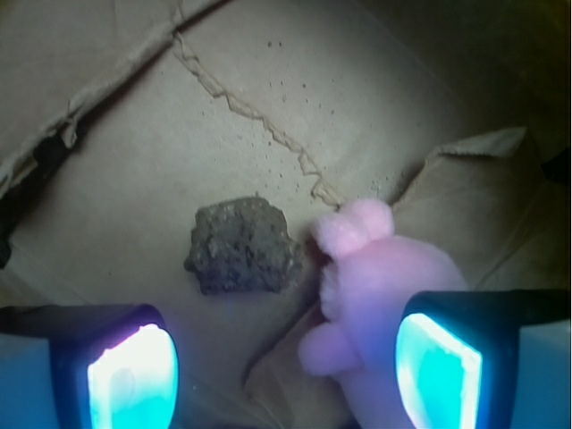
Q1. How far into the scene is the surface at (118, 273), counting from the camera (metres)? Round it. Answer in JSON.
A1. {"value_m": 0.11}

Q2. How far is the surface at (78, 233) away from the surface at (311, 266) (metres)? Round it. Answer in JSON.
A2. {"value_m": 0.09}

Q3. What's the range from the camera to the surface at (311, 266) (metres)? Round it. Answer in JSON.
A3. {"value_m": 0.11}

